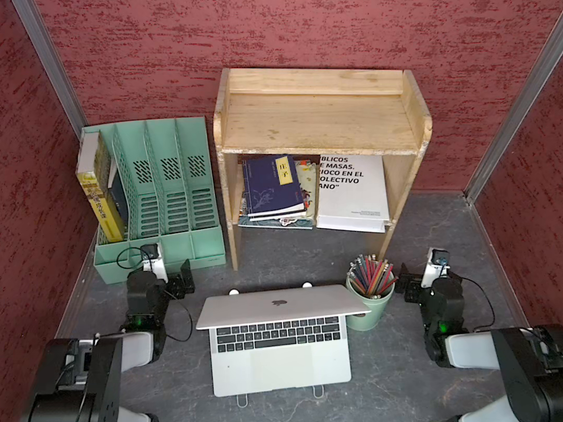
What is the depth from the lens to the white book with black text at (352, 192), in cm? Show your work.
Edge pixels: (317, 191), (387, 194)
Physical size ~ 16.2 cm
Apparent size = sqrt((387 - 317)**2 + (194 - 191)**2) = 70 px
Focal length ~ 380 px
Depth = focal length * physical size / apparent size = 380 * 16.2 / 70 = 87.9 cm
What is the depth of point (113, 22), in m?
0.856
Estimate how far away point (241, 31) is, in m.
0.867
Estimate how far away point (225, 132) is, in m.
0.741
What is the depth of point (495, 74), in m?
0.960
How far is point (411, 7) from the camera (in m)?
0.829
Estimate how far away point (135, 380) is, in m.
0.856
